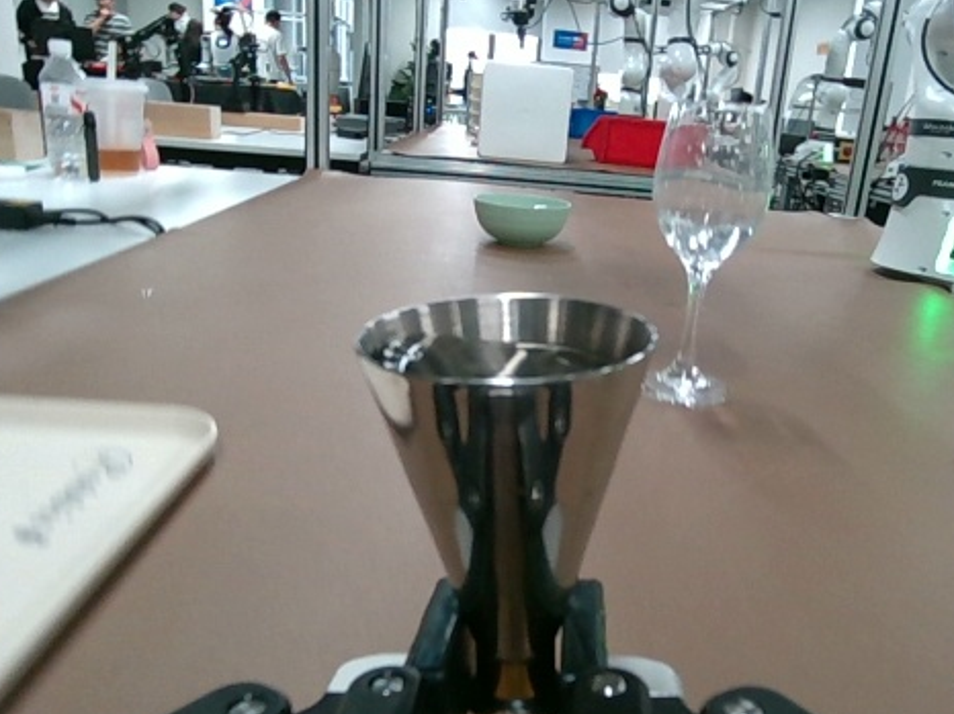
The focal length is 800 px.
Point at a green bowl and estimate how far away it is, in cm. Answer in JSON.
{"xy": [514, 219], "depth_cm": 103.3}
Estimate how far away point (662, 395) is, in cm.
54.9
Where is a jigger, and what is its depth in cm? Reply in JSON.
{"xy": [506, 393], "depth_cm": 10.5}
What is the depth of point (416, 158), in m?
2.30
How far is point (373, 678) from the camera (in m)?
0.12
